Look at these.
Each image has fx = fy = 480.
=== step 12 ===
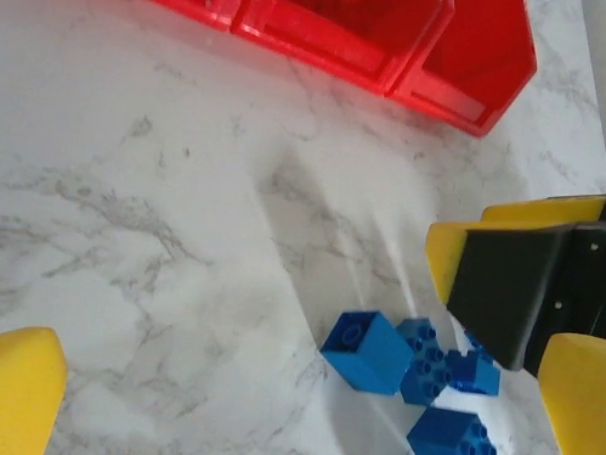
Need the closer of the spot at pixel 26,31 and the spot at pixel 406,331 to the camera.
The spot at pixel 26,31.
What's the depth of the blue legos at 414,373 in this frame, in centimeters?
~30.9 cm.
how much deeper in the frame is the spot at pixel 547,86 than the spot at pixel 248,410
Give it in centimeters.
~31.4 cm.
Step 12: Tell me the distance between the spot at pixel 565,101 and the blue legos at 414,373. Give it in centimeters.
~46.3 cm.
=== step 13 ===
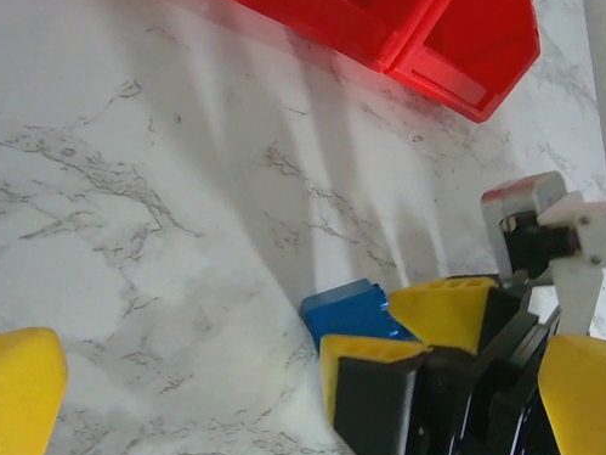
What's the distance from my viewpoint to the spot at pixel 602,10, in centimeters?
~72.2 cm.
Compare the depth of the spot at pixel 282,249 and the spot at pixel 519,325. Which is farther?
The spot at pixel 282,249.
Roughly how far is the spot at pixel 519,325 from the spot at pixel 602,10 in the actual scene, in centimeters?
~73.8 cm.
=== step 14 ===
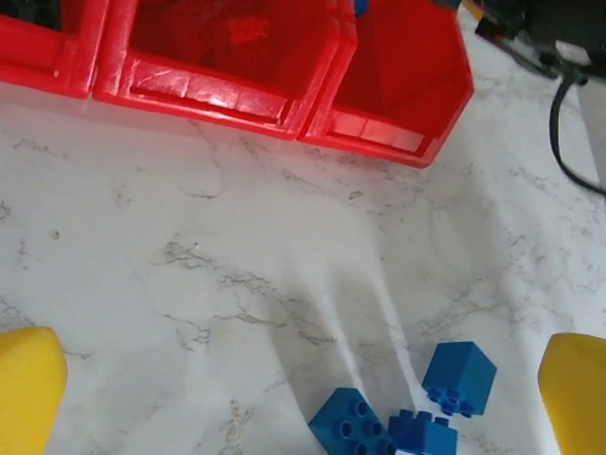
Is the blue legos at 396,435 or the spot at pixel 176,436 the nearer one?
The spot at pixel 176,436.
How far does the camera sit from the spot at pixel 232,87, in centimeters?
~25.7 cm.
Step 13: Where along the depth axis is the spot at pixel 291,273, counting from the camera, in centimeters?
~27.3 cm.
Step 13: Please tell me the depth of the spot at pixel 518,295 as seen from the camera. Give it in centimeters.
~24.2 cm.
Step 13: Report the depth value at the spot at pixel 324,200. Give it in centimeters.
~29.8 cm.
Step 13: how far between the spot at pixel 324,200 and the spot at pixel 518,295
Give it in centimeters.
~12.1 cm.
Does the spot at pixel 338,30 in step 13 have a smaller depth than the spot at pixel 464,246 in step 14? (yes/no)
Yes.
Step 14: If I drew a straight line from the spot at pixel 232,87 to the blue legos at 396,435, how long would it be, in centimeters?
~23.7 cm.
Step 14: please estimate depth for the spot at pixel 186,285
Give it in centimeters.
~26.2 cm.
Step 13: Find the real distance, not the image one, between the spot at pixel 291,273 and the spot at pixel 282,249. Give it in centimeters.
~1.5 cm.
